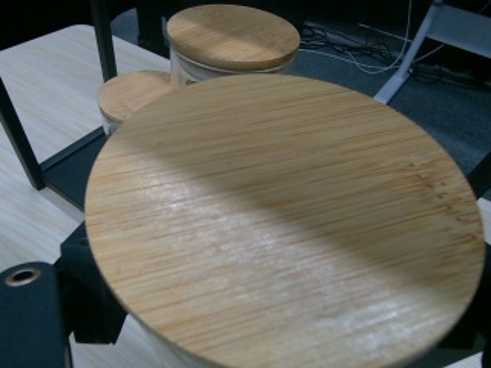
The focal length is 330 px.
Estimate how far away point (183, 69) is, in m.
0.161
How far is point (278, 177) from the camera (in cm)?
7.3
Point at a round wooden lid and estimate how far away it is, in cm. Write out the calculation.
Pixel: (232, 37)
Edge pixels: (169, 37), (299, 37)
Span in the image = 299 − 169 = 130 px
Actual span ≈ 6.4 cm
Depth = focal length × actual span ÷ span in the image = 330 × 6.4 ÷ 130 = 16.2 cm
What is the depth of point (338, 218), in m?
0.067
